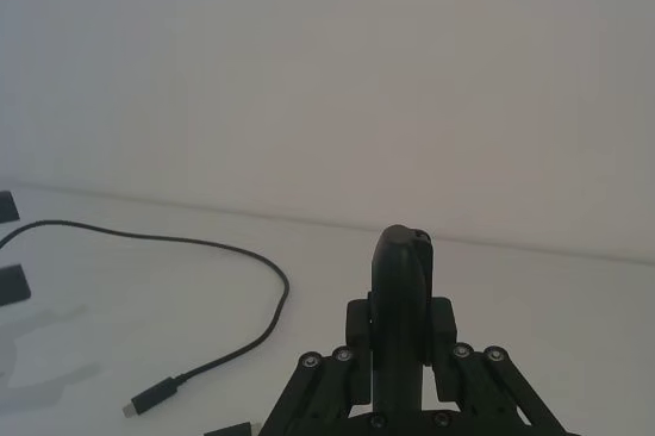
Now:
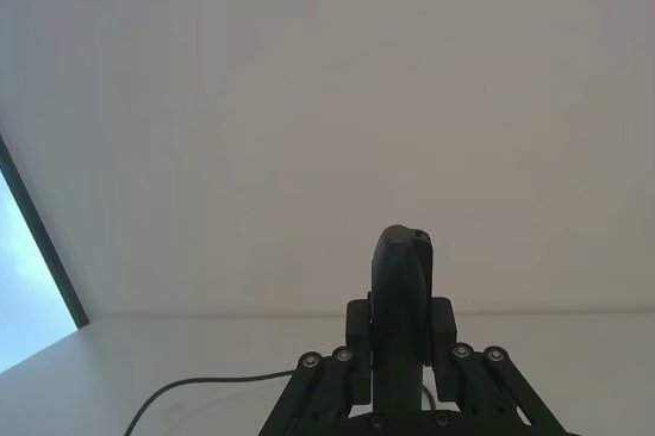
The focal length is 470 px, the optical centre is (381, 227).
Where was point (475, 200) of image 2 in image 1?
[373, 115]
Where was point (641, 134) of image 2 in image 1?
[529, 83]
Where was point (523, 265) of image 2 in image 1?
[405, 185]
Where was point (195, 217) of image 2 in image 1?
[75, 75]
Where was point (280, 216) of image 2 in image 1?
[173, 93]
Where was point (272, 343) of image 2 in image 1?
[145, 220]
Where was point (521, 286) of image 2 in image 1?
[399, 205]
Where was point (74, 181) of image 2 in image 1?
out of view
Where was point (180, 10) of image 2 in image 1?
out of view
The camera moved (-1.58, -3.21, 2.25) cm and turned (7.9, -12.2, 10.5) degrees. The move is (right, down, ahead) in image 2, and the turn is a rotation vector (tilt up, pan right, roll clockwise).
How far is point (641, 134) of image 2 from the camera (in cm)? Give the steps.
Same point in image 1: (529, 83)
Lens distortion: small
With the camera's turn undone = (529, 83) rotated by (-7.9, 12.2, -10.5) degrees = (615, 107)
Shift in y = 107 - 134 = -27 px
Pixels from centre = 107 - 227 = -120 px
Depth = (focal length * move down - pixels from centre * move ahead) / shift = (470 * (-3.21) - (-120) * 2.25) / (-27) = (-1508.7 - (-270)) / (-27) = -1238.7 / (-27) = 45.9 cm
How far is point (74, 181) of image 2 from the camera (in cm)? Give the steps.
Same point in image 1: out of view, so can't triangulate
Estimated depth: about 72.2 cm
